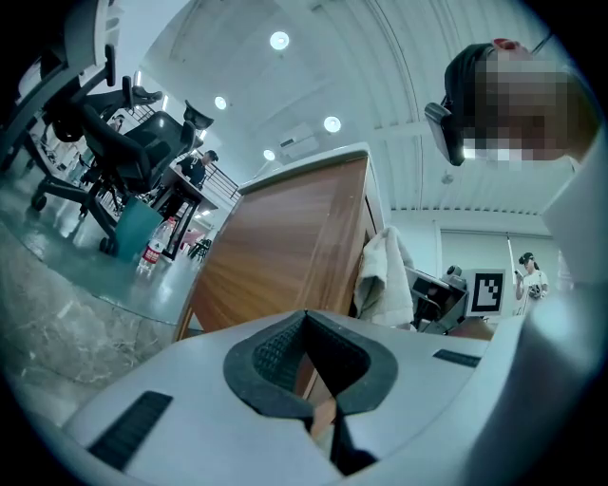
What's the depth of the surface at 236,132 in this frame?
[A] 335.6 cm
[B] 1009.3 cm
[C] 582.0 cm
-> [C]
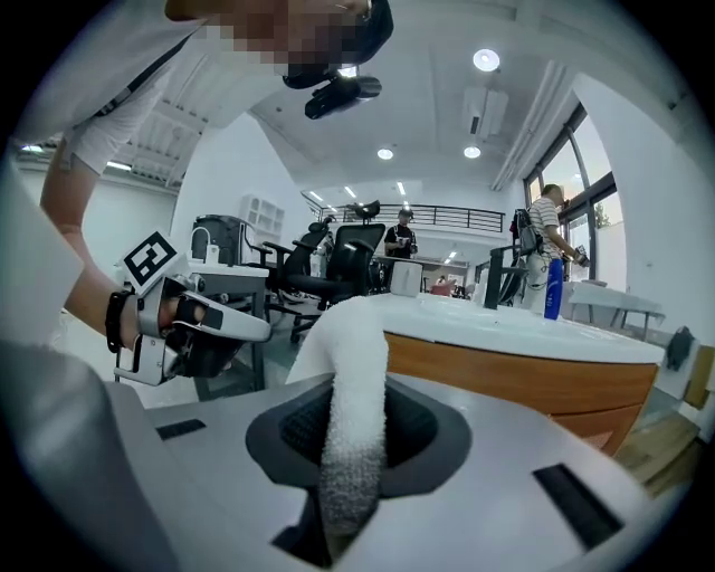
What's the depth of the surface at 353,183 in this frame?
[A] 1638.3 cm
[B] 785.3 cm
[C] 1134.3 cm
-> [B]
